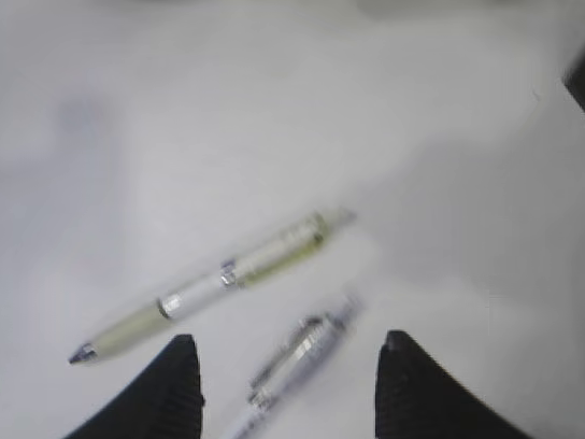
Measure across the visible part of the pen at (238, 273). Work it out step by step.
Real size ≈ 15.3 cm
Edges: (72, 363), (350, 213)
Apparent size = sqrt((350 - 72)^2 + (363 - 213)^2) = 316 px
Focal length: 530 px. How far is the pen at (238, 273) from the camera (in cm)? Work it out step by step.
Depth = focal length * real size / apparent size = 530 * 15.3 / 316 = 25.7 cm
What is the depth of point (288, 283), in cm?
24.4
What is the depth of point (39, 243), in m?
0.280
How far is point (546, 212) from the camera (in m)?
0.223
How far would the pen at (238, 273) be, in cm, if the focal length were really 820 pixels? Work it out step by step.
Depth = focal length * real size / apparent size = 820 * 15.3 / 316 = 39.7 cm
